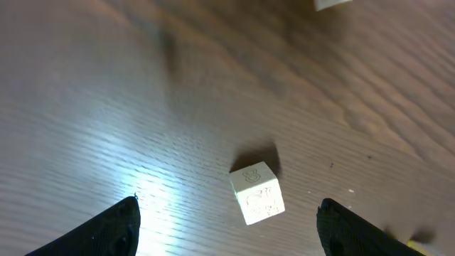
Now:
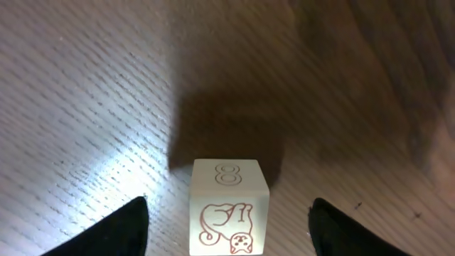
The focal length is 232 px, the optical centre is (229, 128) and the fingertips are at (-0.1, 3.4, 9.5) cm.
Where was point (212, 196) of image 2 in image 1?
[248, 190]
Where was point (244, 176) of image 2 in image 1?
[260, 174]
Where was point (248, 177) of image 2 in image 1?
[263, 173]
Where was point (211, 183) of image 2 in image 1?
[245, 183]
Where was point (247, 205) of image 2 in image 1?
[268, 188]
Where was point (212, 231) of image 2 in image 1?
[254, 208]
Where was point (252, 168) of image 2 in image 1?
[263, 167]
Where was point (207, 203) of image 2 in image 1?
[247, 194]
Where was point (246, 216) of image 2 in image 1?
[269, 194]
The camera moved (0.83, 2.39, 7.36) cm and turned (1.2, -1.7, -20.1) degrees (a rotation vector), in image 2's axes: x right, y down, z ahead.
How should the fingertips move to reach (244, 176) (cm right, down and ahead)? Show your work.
Match in image 1: (260, 174)
Lens distortion: small
Corrected for the turn = (260, 174) rotated by (-1.2, 1.7, 20.1) degrees = (248, 188)
Shift in y = 188 - 176 = 12 px
Pixels from centre = 188 - 128 = 60 px
Depth = (focal length * move down - pixels from centre * move ahead) / shift = (232 * 2.39 - 60 * 7.36) / 12 = (554.48 - 441.6) / 12 = 112.88 / 12 = 9.4 cm
Right of the camera = (x - centre x) * depth / focal length = (244 - 229) * 9.4 / 232 = 0.6 cm
Down from the camera = (y - centre y) * depth / focal length = (176 - 128) * 9.4 / 232 = 1.9 cm
From the fingertips = (right, down, depth) - fingertips = (0.6, 1.9, 9.4) - (-0.1, 3.4, 9.5) = (0.7, -1.5, -0.1) cm
Between the fingers? maybe
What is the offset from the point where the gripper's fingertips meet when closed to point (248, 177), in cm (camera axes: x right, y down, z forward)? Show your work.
Match in image 1: (263, 173)
Lens distortion: small, but there's too little parallax to triangulate reliably
Depth by eye: about 9.4 cm
Right of the camera = (x - centre x) * depth / focal length = (248 - 229) * 9.4 / 232 = 0.8 cm
Down from the camera = (y - centre y) * depth / focal length = (177 - 128) * 9.4 / 232 = 2.0 cm
From the fingertips = (right, down, depth) - fingertips = (0.8, 2.0, 9.4) - (-0.1, 3.4, 9.5) = (0.9, -1.4, -0.1) cm
Between the fingers? maybe
